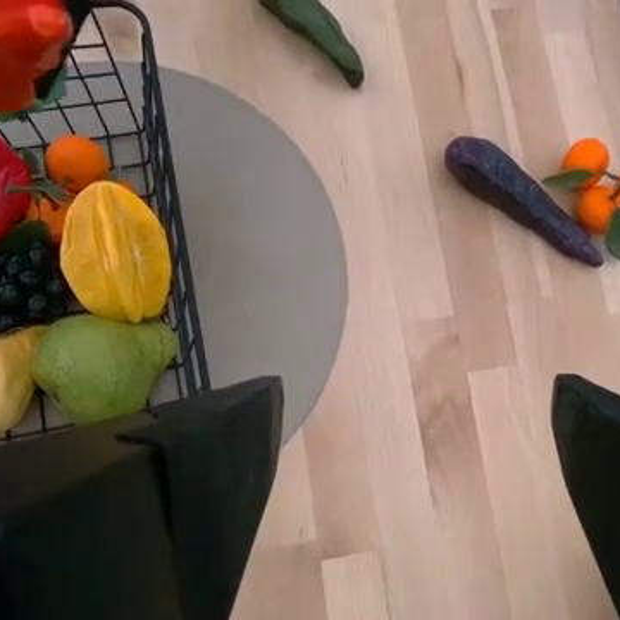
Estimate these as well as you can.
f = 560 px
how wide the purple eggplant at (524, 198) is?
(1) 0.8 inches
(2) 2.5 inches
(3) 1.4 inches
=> 3
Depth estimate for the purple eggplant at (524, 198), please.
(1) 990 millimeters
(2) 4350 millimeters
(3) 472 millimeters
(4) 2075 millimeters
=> 3
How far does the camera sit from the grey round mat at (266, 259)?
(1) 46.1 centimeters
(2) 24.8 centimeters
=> 1
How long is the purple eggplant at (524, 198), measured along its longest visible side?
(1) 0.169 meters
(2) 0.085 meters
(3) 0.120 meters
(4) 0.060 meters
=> 1
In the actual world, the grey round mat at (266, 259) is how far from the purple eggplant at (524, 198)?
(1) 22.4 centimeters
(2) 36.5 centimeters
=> 1
